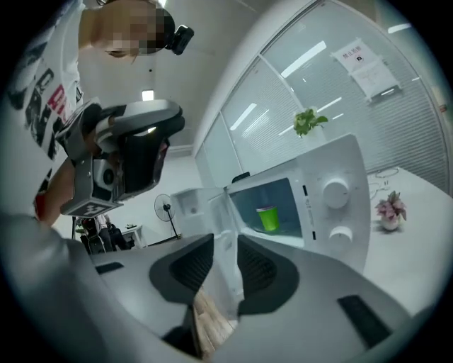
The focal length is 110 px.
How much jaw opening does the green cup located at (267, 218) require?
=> 0.058m
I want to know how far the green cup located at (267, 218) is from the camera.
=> 0.332m
